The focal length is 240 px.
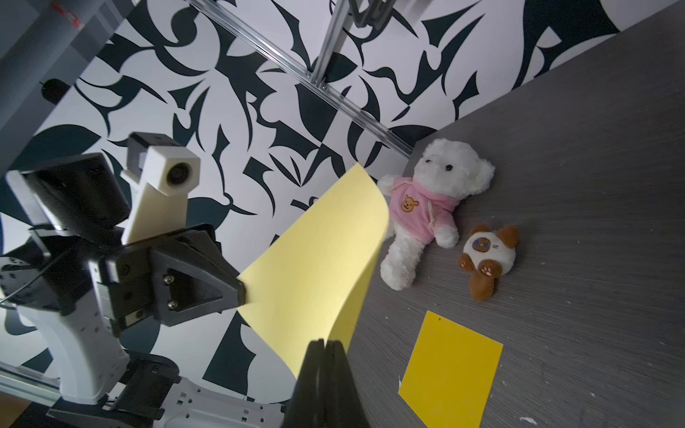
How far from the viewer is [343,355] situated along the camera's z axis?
8.4cm

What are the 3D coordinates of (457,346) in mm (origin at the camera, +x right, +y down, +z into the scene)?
(194, 185, 364)

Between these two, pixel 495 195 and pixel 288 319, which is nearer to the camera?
pixel 288 319

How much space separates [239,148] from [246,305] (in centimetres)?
65.9

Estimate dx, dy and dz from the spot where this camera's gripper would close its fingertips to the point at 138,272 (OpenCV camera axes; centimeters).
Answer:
(-14.9, -1.0, 9.0)

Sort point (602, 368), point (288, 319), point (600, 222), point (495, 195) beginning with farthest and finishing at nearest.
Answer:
point (495, 195)
point (600, 222)
point (602, 368)
point (288, 319)

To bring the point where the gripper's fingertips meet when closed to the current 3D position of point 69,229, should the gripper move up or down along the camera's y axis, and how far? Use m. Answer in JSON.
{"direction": "up", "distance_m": 0.040}

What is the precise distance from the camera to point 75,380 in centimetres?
31.9

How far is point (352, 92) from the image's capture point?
78.9 cm

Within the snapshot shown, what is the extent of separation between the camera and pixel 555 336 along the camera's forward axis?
0.266 metres

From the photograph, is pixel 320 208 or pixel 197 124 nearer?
pixel 320 208

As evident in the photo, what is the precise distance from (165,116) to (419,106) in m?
0.742

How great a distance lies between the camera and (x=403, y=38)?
0.561 meters

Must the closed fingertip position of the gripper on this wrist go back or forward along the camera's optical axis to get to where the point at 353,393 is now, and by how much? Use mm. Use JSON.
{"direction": "back", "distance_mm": 26}

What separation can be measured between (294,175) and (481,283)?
0.594 meters

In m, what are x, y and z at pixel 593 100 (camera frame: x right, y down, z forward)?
(0.388, -0.159, 0.351)

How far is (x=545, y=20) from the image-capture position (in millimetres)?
409

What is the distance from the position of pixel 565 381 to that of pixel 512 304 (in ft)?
0.298

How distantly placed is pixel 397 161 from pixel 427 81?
300mm

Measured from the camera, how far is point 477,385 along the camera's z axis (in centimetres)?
31.4

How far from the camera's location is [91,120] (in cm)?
64.7

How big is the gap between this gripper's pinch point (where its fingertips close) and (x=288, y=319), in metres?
0.064

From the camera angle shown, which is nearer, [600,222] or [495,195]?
[600,222]

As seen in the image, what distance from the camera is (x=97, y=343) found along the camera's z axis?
312 millimetres

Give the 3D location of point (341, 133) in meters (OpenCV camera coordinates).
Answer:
(0.042, -0.271, 0.845)

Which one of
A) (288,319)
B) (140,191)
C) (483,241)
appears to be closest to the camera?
(288,319)

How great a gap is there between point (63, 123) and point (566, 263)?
1.082 m
